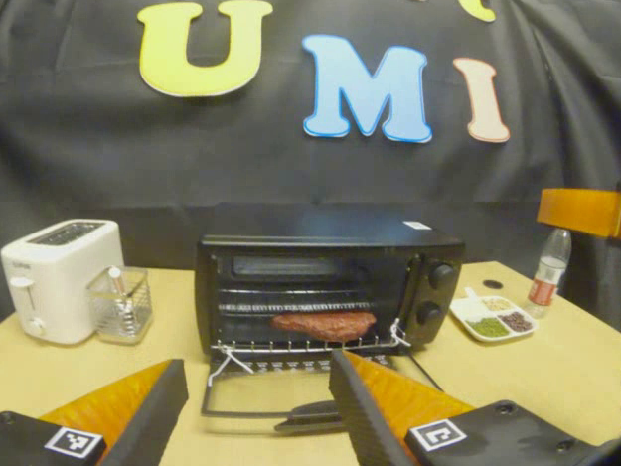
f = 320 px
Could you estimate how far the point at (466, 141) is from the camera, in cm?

About 83.8cm from the camera.

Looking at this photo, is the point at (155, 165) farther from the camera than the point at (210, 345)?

yes

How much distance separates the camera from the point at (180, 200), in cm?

It's about 69.0cm away.

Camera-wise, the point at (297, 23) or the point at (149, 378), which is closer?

It's the point at (149, 378).

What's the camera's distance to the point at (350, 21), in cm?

Close to 69.8cm.

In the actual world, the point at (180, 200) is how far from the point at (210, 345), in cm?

Best guess: 43.0cm.

